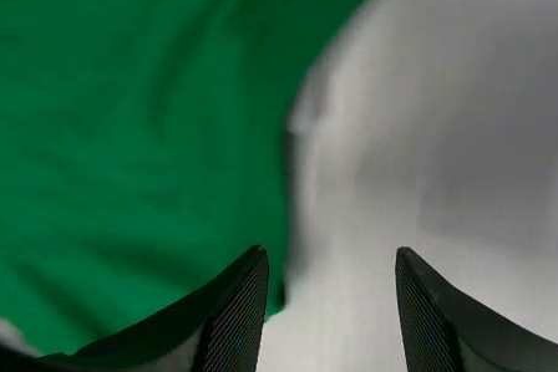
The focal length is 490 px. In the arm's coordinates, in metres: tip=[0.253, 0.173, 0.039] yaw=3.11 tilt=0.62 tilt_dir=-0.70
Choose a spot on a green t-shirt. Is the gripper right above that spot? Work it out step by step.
Green t-shirt: pixel (130, 42)
Spot straight below the gripper: (365, 216)
Offset right in the image ~ -0.095 m
Offset up in the image ~ 0.049 m
Image right, in the arm's axes = (cos(yaw), sin(yaw)) = (cos(3.11), sin(3.11)) = (-1.000, 0.032)
Image up, in the arm's axes = (-sin(yaw), cos(yaw)) = (-0.032, -1.000)
Move = offset right * image right + offset up * image up = -0.095 * (-1.000, 0.032) + 0.049 * (-0.032, -1.000) = (0.093, -0.052) m
Goal = tip + move = (0.253, 0.173) + (0.093, -0.052) = (0.346, 0.121) m
Distance to move = sqrt(0.093**2 + (-0.052)**2) = 0.107 m
Lined up (within 0.02 m)? 0.107 >= 0.02, so no
